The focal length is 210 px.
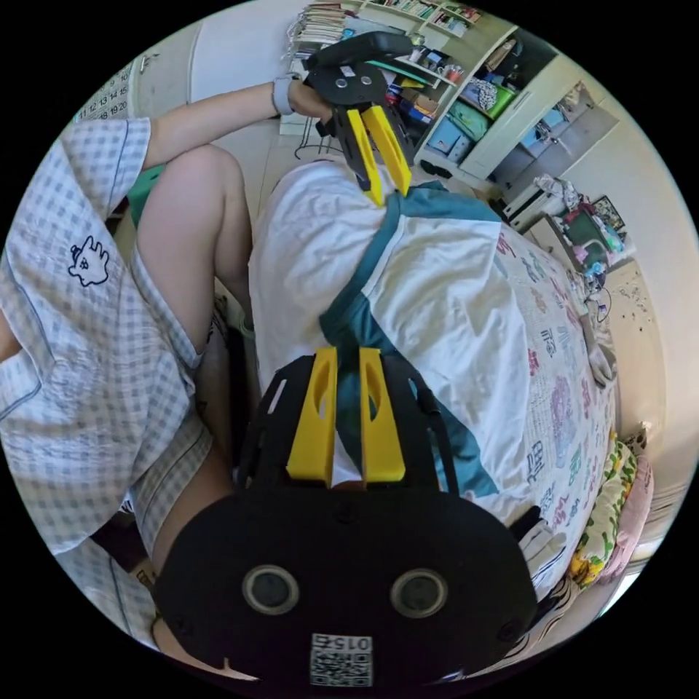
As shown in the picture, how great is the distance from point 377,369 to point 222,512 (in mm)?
85

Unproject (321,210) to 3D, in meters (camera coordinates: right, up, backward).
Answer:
(-0.031, 0.167, -0.205)

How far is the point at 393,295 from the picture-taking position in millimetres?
199

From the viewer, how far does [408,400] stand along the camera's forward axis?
0.271ft

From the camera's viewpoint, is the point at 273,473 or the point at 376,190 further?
the point at 376,190

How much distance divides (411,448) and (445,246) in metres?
0.277

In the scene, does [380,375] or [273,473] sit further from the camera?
[380,375]

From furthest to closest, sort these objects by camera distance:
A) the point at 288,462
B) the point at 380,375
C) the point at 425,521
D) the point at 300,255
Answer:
the point at 300,255, the point at 380,375, the point at 288,462, the point at 425,521

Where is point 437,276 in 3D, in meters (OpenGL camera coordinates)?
(0.108, 0.093, -0.225)

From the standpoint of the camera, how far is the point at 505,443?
20.8 centimetres

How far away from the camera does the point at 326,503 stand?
46 millimetres

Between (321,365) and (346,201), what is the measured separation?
0.221 m

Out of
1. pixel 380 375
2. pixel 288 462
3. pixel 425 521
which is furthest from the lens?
pixel 380 375

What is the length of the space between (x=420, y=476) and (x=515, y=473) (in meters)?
0.303

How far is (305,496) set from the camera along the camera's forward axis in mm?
48

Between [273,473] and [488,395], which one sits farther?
[488,395]

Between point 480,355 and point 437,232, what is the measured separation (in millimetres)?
179

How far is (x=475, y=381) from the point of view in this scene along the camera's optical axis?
21.0 centimetres

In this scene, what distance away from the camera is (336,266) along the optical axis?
7.69 inches

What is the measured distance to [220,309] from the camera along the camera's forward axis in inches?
20.94

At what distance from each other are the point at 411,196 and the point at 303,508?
13.83 inches

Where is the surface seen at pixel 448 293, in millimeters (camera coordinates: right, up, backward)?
(119, 71, -219)

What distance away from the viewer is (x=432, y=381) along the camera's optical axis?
7.58 inches
